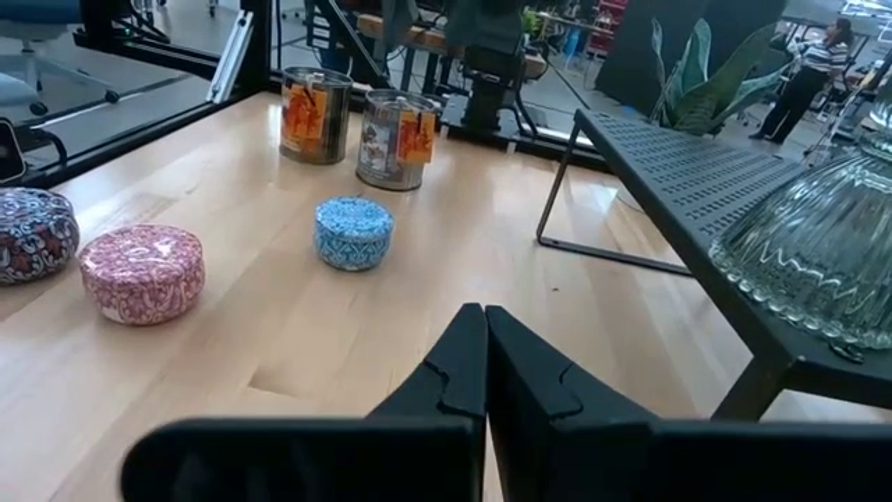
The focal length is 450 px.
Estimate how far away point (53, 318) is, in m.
0.255
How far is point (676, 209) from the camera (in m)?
0.236
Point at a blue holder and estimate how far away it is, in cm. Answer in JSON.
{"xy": [354, 222], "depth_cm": 34.9}
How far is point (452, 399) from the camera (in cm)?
6.3
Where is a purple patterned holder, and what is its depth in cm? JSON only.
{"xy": [38, 225], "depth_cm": 26.1}
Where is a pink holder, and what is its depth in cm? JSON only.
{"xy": [141, 260], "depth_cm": 25.6}
